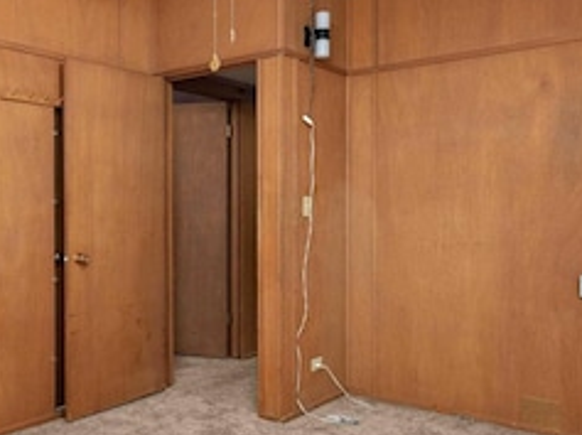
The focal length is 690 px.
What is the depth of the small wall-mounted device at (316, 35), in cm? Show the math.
Edges: (320, 9), (319, 60)
True size ≈ 30.0 cm
Size in the image = √((320 − 319)² + (60 − 9)²) = 51 px
Distance from the camera = focal length × true size ÷ size in the image = 690 × 30.0 ÷ 51 = 405.9 cm
